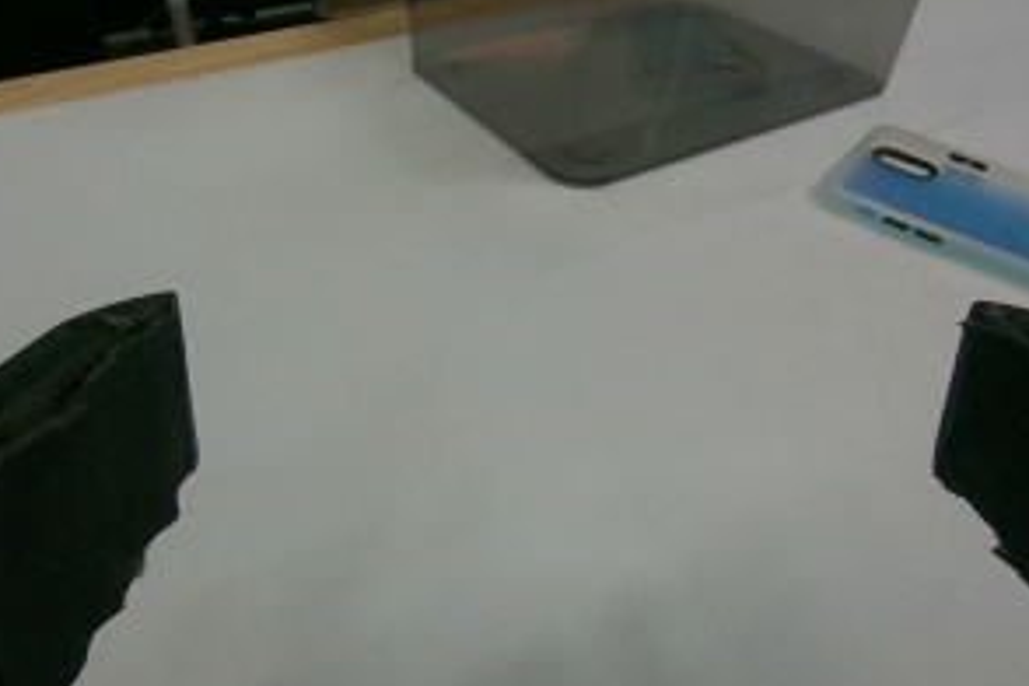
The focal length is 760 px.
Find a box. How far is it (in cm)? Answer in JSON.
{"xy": [656, 15], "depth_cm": 29.5}
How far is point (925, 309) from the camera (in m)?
0.276
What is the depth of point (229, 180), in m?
0.335
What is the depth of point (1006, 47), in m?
0.475
